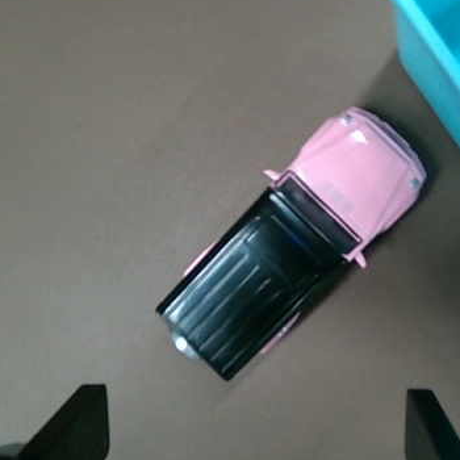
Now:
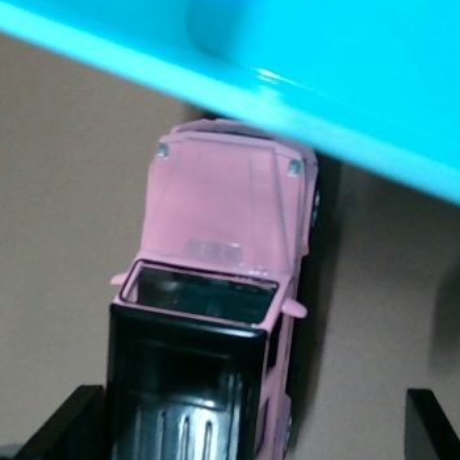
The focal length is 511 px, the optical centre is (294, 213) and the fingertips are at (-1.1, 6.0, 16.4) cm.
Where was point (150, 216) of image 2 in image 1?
[311, 149]
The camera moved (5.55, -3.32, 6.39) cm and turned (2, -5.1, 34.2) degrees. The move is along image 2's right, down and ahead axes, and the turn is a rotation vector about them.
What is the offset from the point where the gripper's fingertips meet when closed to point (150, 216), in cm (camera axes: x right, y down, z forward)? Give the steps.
Same point in image 1: (311, 149)
Lens distortion: small
With the camera's turn undone = (311, 149) rotated by (-2, 5.1, -34.2) degrees = (320, 154)
Shift in x = 320 - 150 = 170 px
Pixels from centre = 320 - 294 = 26 px
Depth = (focal length * move right - pixels from centre * move ahead) / shift = (511 * 5.55 - 26 * 6.39) / 170 = (2836.05 - 166.14) / 170 = 2669.91 / 170 = 15.7 cm
Right of the camera = (x - centre x) * depth / focal length = (150 - 294) * 15.7 / 511 = -4.4 cm
Down from the camera = (y - centre y) * depth / focal length = (216 - 213) * 15.7 / 511 = 0.1 cm
Offset = (right, down, depth) - fingertips = (-4.4, 0.1, 15.7) - (-1.1, 6.0, 16.4) = (-3.3, -5.9, -0.7) cm
Would closing now pinch that exact spot? no
